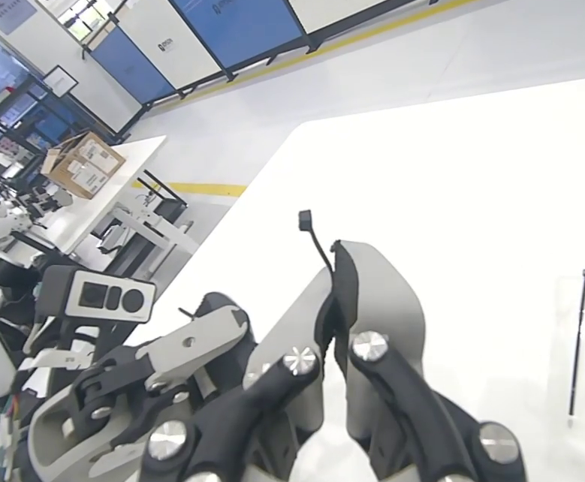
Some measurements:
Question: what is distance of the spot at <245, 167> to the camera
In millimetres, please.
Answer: 2301 mm

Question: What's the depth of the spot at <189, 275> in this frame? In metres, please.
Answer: 0.610 m

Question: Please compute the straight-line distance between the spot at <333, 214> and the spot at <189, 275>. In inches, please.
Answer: 11.3 in

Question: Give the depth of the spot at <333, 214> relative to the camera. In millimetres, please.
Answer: 461 mm

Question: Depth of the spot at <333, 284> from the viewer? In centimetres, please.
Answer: 11.4 cm

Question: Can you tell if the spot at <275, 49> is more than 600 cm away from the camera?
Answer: no

